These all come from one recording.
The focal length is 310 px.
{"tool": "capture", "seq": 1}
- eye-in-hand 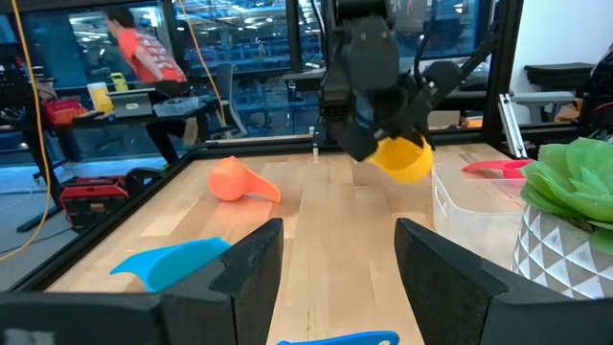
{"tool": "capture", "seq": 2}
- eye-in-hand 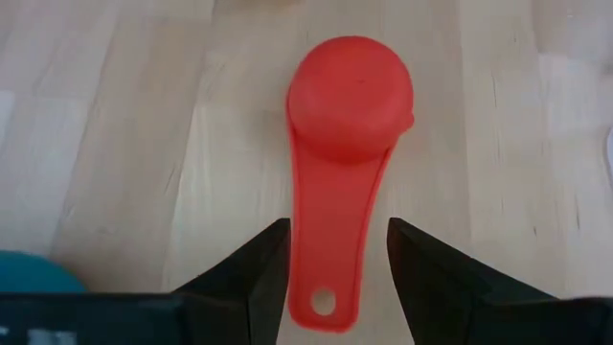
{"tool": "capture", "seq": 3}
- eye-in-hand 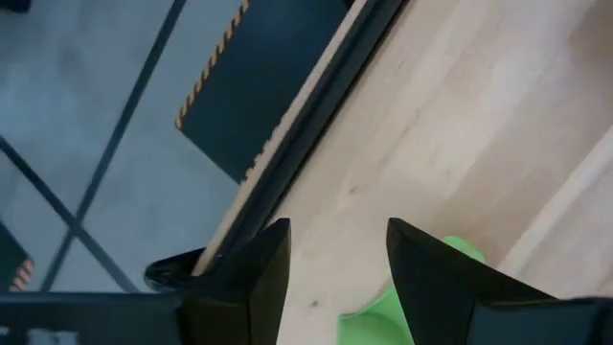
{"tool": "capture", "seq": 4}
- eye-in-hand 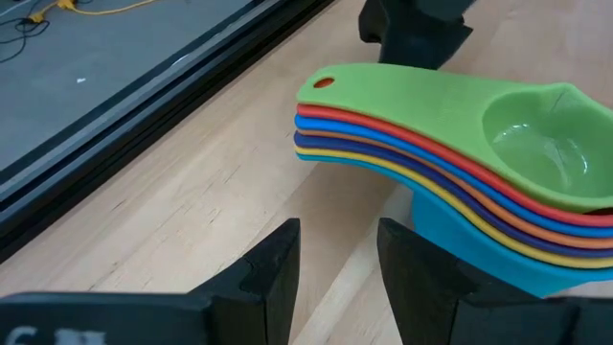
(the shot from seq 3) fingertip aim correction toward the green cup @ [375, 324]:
3.4 cm right, 10.9 cm down
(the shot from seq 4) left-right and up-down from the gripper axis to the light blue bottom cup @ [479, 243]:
5.0 cm right, 0.5 cm down
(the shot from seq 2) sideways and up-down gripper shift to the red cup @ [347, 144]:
0.6 cm right, 2.1 cm up
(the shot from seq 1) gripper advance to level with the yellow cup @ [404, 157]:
36.6 cm
